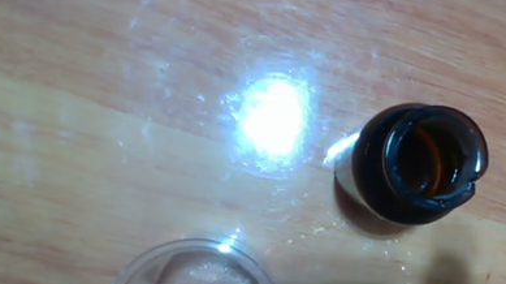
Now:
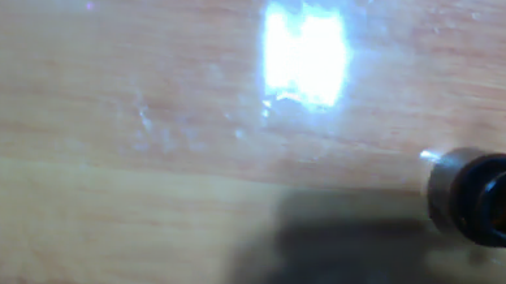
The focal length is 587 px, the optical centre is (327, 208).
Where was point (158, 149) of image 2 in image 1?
[1, 43]
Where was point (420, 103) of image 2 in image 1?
[343, 58]
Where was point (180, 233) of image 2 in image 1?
[6, 157]
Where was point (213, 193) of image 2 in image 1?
[62, 114]
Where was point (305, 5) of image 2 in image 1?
out of view
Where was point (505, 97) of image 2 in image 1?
[444, 71]
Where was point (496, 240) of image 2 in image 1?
[400, 198]
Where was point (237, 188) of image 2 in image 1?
[95, 114]
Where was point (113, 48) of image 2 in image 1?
out of view
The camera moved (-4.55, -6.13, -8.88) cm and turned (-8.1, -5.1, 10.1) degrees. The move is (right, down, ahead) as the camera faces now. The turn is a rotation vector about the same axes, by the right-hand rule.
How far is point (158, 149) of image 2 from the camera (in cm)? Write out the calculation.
In image 1: (1, 43)
Lens distortion: small
Corrected for the turn = (1, 43) rotated by (8.1, 5.1, -10.1) degrees = (23, 16)
Shift in x = 23 - 158 = -135 px
Pixels from centre = 23 - 327 = -304 px
Depth = (focal length · move right - pixels from centre · move ahead) / shift = (587 · (-4.55) - (-304) · (-8.88)) / (-135) = (-2670.85 - 2699.52) / (-135) = -5370.37 / (-135) = 39.8 cm
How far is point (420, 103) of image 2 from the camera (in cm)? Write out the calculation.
In image 1: (343, 58)
Lens distortion: small
Corrected for the turn = (343, 58) rotated by (8.1, 5.1, -10.1) degrees = (362, -40)
Shift in y = -40 - 103 = -143 px
Pixels from centre = -40 - 208 = -248 px
Depth = (focal length · move down - pixels from centre · move ahead) / shift = (587 · (-6.13) - (-248) · (-8.88)) / (-143) = (-3598.31 - 2202.24) / (-143) = -5800.55 / (-143) = 40.6 cm
